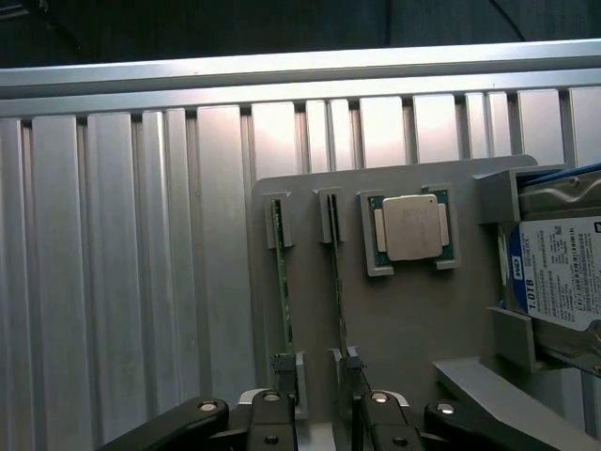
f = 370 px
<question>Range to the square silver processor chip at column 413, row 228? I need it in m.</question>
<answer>0.248 meters.</answer>
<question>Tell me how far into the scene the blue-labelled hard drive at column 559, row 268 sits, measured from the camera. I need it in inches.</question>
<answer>7.9 inches.</answer>
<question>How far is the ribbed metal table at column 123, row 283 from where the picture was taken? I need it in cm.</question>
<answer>26.4 centimeters.</answer>
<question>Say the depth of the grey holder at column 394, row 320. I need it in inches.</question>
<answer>10.2 inches.</answer>
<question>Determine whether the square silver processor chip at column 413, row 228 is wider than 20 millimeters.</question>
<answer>Yes.</answer>
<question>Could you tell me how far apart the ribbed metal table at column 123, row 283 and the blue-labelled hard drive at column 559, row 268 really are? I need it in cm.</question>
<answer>27.6 centimeters.</answer>
